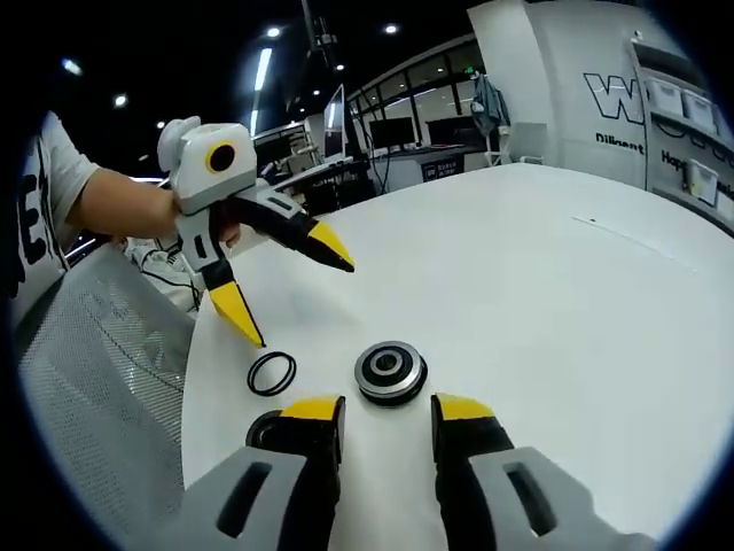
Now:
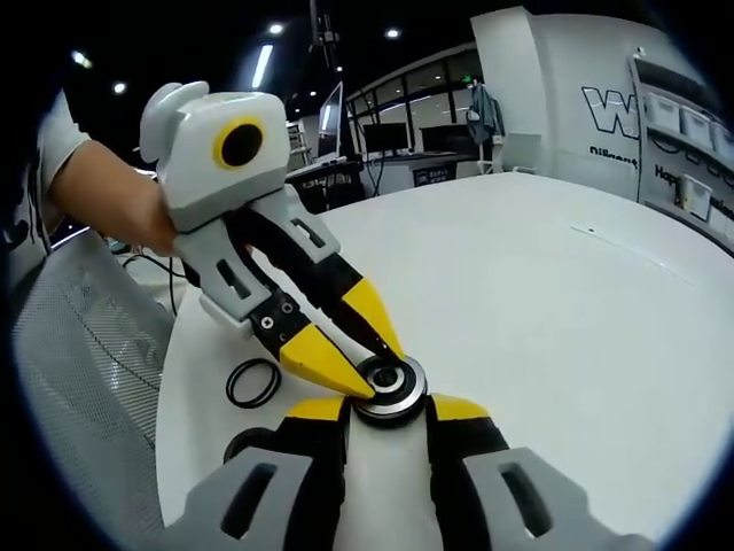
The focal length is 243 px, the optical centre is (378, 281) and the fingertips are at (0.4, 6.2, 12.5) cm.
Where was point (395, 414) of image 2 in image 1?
[395, 393]
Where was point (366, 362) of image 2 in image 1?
[370, 350]
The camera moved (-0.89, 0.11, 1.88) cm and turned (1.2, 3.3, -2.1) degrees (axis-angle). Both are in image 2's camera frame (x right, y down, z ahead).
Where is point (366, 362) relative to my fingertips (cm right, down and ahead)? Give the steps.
Same point in image 1: (370, 350)
Lens distortion: small
Corrected for the turn = (370, 350) rotated by (-1.2, -3.3, 2.1) degrees = (353, 355)
Disparity in x = 353 - 366 = -13 px
Pixels from centre = 353 - 378 = -25 px
Depth = (focal length * move right - pixels from centre * move ahead) / disparity = (243 * (-0.89) - (-25) * 1.88) / (-13) = (-216.27 - (-47)) / (-13) = -169.27 / (-13) = 13.0 cm
Right of the camera ≈ -0.7 cm
Down from the camera ≈ 4.5 cm
From the fingertips = (right, down, depth) - fingertips = (-0.7, 4.5, 13.0) - (0.4, 6.2, 12.5) = (-1.1, -1.7, 0.5) cm
Between the fingers? maybe
